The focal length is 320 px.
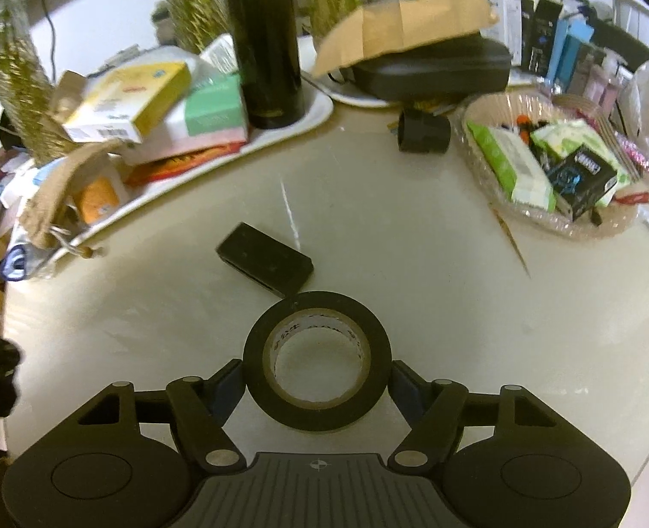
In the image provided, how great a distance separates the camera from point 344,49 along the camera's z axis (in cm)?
27.7

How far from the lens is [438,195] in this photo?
26.7 cm

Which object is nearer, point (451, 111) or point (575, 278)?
point (575, 278)

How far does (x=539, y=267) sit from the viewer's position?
0.222 meters

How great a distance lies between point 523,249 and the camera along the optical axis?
0.760ft

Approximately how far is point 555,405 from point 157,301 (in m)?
0.304

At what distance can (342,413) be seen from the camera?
0.122 meters

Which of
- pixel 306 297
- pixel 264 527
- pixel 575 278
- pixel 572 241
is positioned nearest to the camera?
pixel 264 527

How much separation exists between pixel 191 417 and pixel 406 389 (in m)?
0.077

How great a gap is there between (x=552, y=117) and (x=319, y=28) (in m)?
0.369

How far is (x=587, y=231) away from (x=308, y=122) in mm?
298

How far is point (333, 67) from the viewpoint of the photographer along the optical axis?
0.925ft

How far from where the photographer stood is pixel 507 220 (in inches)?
9.77

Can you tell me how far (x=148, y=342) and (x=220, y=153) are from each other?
0.183m

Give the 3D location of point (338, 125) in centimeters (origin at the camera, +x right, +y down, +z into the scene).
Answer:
(1.6, -15.2, 33.2)

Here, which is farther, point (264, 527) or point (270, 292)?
point (270, 292)

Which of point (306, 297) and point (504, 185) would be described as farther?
point (504, 185)

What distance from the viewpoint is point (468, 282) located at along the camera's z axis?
219 millimetres

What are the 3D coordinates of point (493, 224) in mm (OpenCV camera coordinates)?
(145, -36, 248)

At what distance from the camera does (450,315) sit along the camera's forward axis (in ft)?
0.675

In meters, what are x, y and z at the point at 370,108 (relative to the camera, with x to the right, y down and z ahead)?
(0.055, -0.185, 0.349)

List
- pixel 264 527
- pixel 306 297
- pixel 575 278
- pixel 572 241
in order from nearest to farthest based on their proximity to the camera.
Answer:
pixel 264 527 < pixel 306 297 < pixel 575 278 < pixel 572 241

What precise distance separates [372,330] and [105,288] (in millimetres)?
235
